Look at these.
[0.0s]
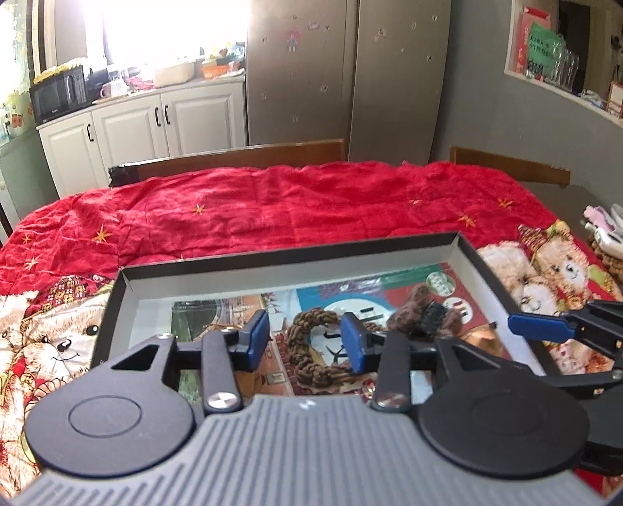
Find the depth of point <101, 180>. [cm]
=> 139.9 cm
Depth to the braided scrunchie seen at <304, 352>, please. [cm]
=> 18.3 cm
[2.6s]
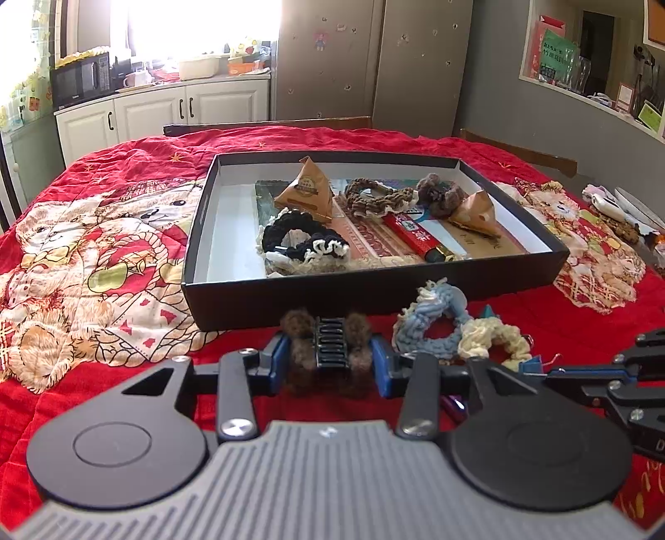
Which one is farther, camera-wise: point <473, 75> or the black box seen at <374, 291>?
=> point <473, 75>
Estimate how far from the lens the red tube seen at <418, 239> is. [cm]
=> 25.5 cm
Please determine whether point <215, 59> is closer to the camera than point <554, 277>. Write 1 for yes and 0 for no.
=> 0
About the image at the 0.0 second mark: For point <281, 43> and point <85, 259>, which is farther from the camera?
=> point <281, 43>
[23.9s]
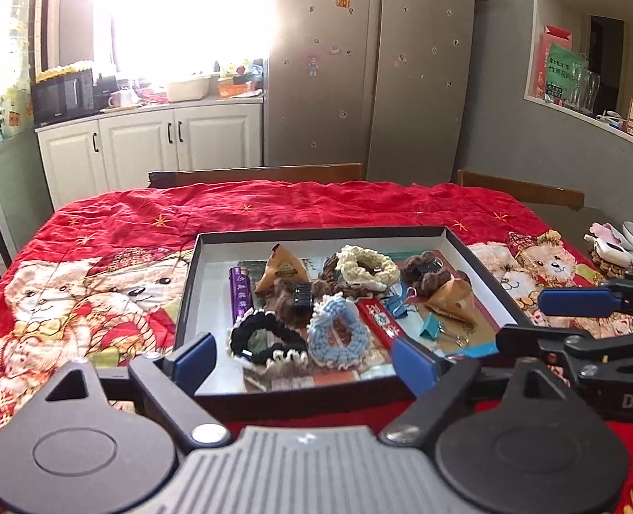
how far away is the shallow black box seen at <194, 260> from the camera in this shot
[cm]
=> 33.0 cm
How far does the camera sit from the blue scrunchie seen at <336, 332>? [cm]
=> 28.7 cm
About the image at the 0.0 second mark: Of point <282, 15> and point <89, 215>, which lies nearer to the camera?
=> point <89, 215>
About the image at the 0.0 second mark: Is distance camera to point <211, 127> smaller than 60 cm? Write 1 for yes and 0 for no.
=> 0
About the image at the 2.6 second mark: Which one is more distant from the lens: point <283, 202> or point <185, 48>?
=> point <185, 48>
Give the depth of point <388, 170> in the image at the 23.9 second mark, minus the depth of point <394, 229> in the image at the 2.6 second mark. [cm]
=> 118.3 cm
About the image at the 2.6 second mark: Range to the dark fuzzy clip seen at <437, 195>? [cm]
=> 30.2 cm
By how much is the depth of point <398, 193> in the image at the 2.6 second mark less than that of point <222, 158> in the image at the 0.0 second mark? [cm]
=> 21.6 cm
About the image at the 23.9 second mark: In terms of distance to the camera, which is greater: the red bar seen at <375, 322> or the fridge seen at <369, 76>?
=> the fridge
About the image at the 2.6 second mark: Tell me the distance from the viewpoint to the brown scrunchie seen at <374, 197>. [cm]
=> 28.9 cm
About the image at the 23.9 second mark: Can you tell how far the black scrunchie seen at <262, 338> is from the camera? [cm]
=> 27.0 cm
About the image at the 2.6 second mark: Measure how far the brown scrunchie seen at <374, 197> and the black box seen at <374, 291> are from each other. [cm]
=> 12.9 cm
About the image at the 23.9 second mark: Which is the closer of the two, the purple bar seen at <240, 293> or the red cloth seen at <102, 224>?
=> the purple bar
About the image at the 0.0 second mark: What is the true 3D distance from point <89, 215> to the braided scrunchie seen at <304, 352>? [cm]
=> 34.8 cm
